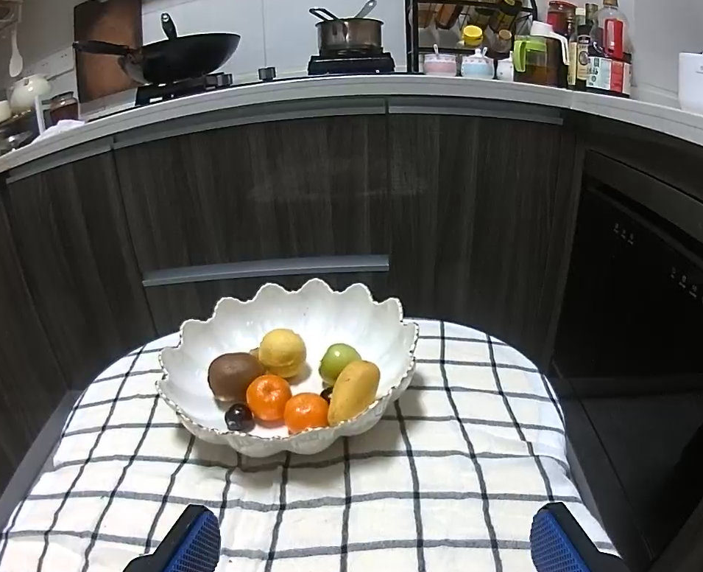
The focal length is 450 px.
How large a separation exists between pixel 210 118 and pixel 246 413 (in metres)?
0.669

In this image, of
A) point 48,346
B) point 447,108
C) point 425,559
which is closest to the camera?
point 425,559

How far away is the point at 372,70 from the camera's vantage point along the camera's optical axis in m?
1.006

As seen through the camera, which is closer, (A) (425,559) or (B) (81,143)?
(A) (425,559)

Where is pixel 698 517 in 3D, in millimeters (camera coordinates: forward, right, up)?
(416, 470, -281)

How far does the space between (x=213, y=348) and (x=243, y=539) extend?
10.44 inches

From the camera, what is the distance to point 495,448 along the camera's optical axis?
408 mm

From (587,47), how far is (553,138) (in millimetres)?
261

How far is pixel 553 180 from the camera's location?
0.892 metres

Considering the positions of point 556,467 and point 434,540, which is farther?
point 556,467

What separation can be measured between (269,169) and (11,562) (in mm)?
815

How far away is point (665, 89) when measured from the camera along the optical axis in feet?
2.606

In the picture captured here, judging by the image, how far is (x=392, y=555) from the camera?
0.310m

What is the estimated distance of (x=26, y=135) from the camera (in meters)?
1.197

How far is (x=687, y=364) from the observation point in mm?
498

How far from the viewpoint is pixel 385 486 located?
1.236 ft

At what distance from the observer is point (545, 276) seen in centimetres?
98.8

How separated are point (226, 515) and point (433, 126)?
77.9 centimetres

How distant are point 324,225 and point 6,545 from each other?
81.6cm

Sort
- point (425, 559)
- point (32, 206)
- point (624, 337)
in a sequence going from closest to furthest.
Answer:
point (425, 559)
point (624, 337)
point (32, 206)

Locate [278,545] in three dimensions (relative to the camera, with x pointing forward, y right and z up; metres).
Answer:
(0.325, -0.063, -0.208)

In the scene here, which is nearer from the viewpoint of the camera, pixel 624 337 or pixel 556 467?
pixel 556 467

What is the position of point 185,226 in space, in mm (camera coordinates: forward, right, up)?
(974, -369, 145)
